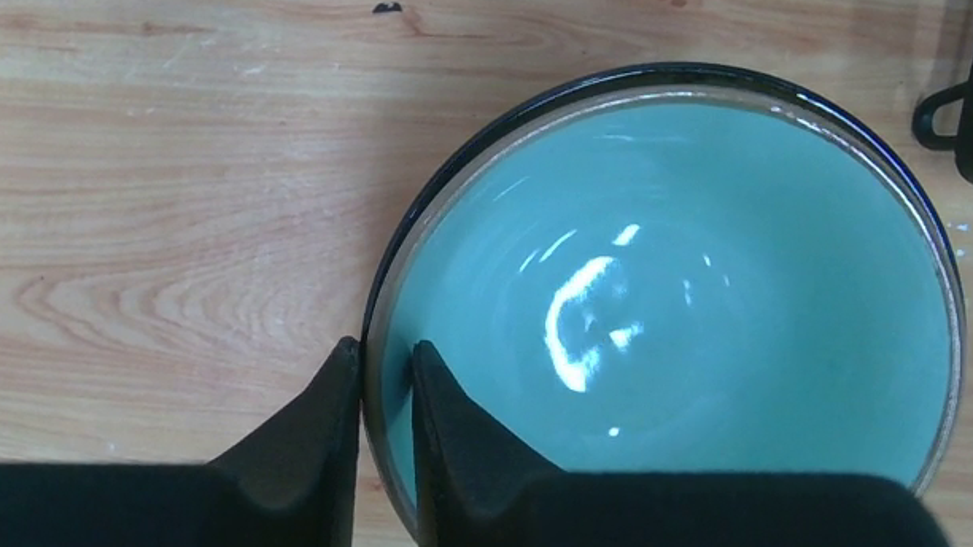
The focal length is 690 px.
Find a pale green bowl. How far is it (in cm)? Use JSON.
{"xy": [670, 271], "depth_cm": 16.2}
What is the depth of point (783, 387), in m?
0.16
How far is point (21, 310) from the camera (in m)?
0.21
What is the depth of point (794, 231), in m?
0.15
